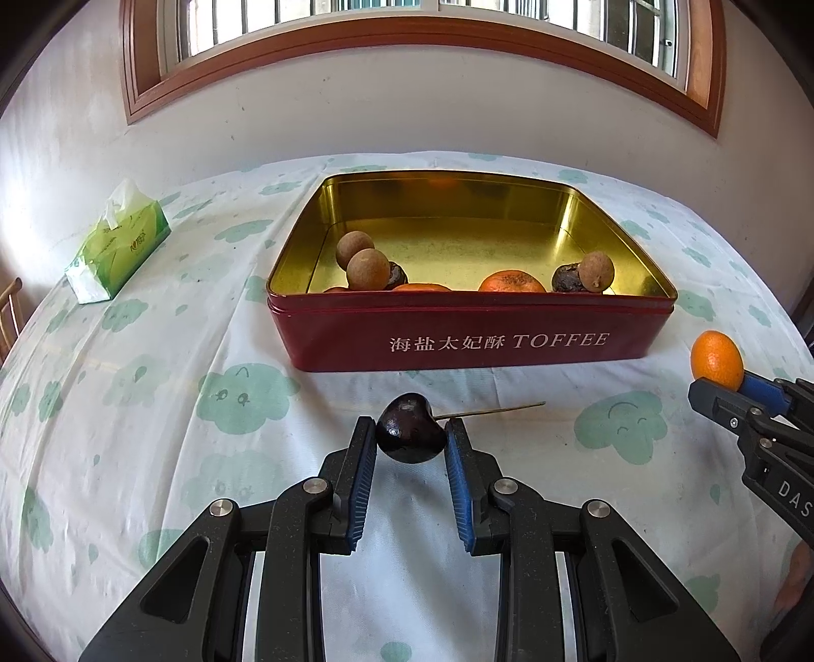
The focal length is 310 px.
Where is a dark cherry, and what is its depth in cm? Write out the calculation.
Pixel: (409, 436)
Opposite edges: (391, 402), (424, 461)
Span in the image = sqrt((424 - 391)^2 + (461 - 402)^2) = 68 px
Physical span ≈ 2.6 cm
Distance = focal length * physical span / span in the image = 310 * 2.6 / 68 = 11.9 cm
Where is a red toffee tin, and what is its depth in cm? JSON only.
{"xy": [473, 341], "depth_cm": 15.0}
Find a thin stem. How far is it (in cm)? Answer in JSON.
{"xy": [491, 411], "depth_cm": 14.8}
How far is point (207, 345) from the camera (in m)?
0.177
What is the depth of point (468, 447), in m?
0.098
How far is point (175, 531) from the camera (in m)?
0.098
